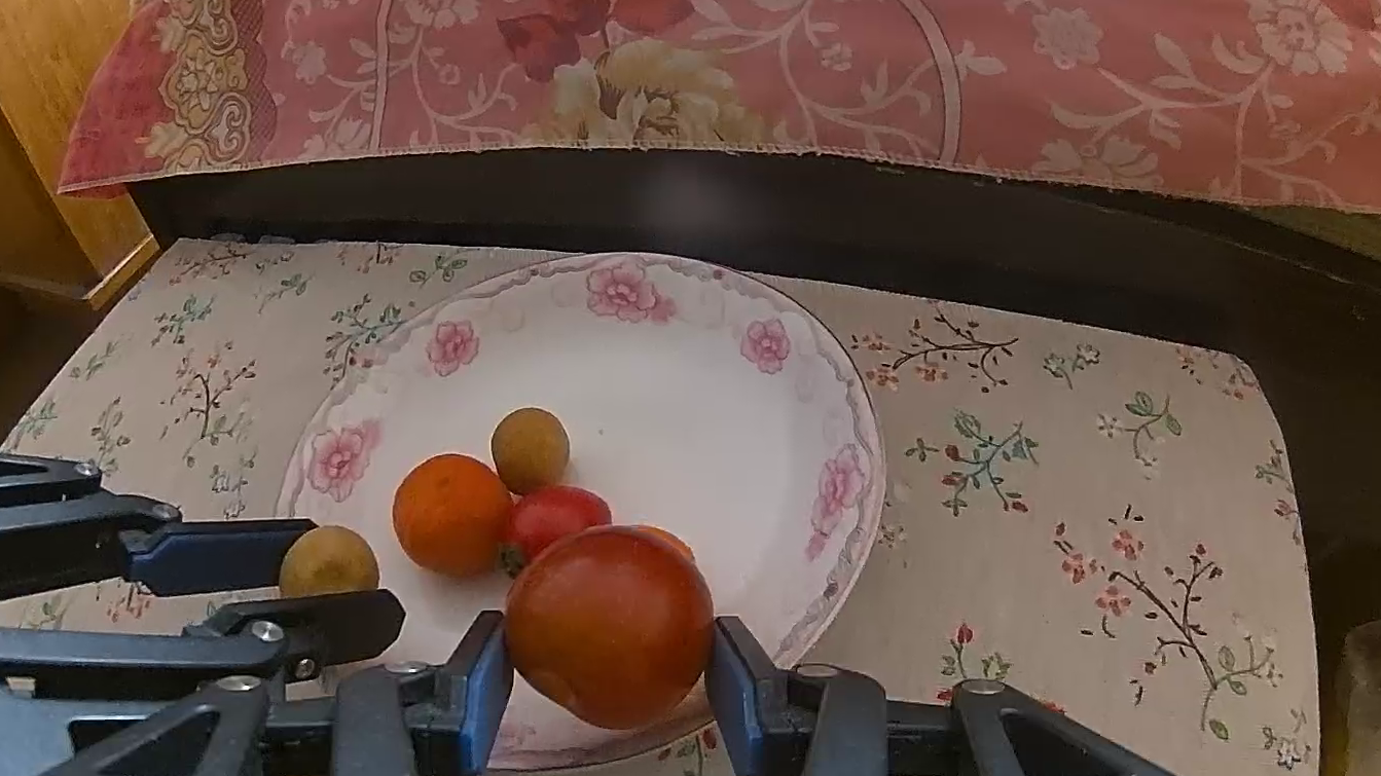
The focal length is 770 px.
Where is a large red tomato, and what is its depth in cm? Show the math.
Pixel: (607, 615)
Endpoints: (528, 567), (696, 680)
Size in pixels = √((696 − 528)² + (680 − 567)²) = 202 px
Real size ≈ 3.6 cm
Depth = focal length × real size ÷ size in pixels = 770 × 3.6 ÷ 202 = 13.7 cm
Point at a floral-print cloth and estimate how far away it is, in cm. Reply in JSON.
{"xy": [1092, 527], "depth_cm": 19.7}
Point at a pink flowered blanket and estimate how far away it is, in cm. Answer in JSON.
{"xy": [972, 22], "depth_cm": 19.9}
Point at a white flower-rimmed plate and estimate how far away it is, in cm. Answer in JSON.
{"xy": [721, 420], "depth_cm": 24.4}
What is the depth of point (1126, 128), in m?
0.190
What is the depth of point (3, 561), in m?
0.128
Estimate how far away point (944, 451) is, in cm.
22.7
